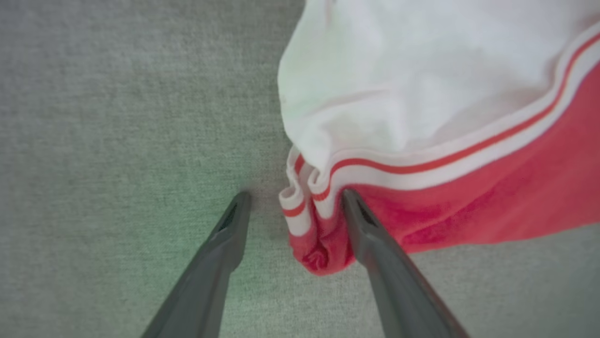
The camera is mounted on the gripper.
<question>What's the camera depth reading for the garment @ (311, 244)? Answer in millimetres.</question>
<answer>105 mm</answer>
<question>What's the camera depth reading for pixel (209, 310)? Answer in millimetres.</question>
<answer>60 mm</answer>
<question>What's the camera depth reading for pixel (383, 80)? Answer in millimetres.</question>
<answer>94 mm</answer>
